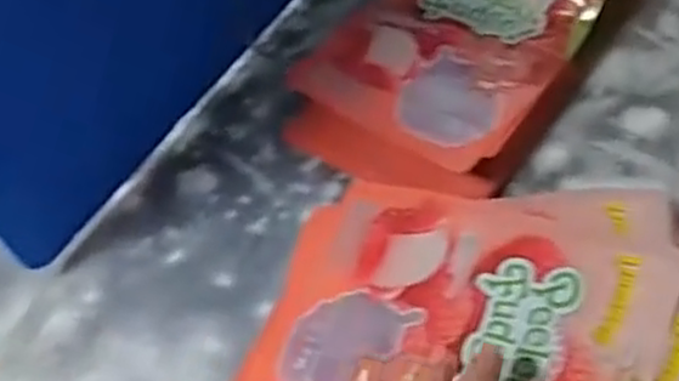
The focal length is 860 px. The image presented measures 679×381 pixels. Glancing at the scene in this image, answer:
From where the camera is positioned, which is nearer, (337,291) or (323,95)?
(337,291)

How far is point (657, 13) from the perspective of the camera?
0.645 m

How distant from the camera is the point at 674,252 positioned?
0.453 meters

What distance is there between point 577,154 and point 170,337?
293 mm

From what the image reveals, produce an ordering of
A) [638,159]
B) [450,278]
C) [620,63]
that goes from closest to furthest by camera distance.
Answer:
[450,278] < [638,159] < [620,63]

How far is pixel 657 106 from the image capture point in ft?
1.930

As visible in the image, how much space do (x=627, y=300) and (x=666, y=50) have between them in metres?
0.258

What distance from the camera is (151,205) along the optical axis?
611 millimetres

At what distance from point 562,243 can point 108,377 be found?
28.8 cm

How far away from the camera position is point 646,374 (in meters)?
0.421

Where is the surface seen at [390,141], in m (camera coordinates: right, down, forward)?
(0.035, -0.033, 0.572)

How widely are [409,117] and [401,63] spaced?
0.148ft

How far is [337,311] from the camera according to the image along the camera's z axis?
504 mm

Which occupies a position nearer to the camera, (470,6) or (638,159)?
(638,159)

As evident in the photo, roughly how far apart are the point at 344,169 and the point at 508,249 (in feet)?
0.493

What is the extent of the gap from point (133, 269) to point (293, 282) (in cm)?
11.6

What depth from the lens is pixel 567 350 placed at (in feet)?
1.426

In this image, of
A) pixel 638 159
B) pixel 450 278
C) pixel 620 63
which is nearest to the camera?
pixel 450 278

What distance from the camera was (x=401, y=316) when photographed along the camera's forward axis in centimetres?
48.1

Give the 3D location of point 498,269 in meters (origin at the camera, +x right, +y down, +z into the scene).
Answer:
(0.092, 0.045, 0.482)

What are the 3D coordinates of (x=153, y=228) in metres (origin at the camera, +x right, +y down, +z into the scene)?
(-0.124, 0.026, 0.601)

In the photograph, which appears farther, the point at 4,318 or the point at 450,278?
the point at 4,318

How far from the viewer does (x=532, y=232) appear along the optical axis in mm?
489
